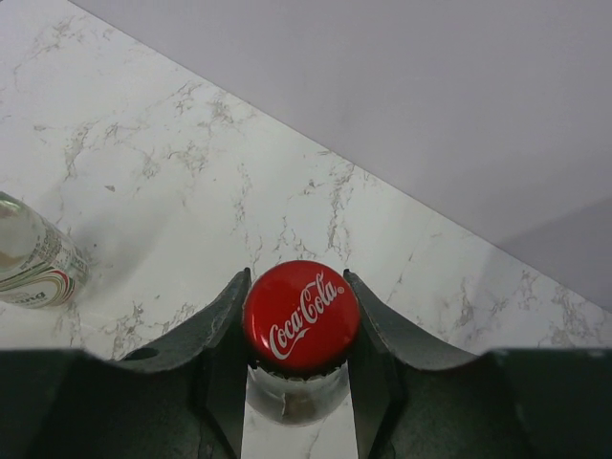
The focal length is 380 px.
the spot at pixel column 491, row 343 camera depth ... 35.1 cm
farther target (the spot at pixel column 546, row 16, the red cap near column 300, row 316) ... the spot at pixel column 546, row 16
